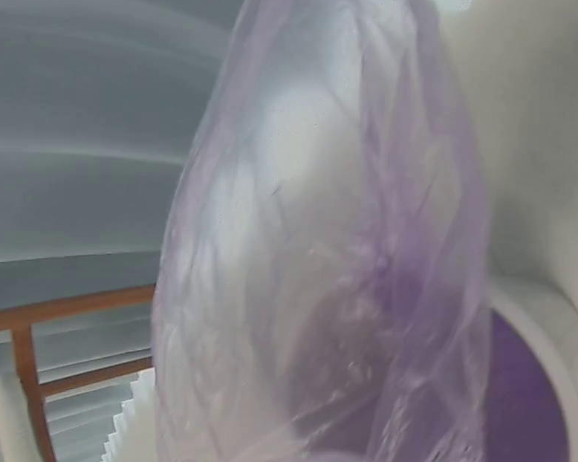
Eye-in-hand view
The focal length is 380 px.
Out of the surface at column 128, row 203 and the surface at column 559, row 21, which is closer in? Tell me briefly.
The surface at column 559, row 21 is closer to the camera.
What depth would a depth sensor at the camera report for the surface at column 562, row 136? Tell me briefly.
Depth: 33.6cm.
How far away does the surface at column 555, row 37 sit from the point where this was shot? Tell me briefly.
I'd estimate 34.7cm.
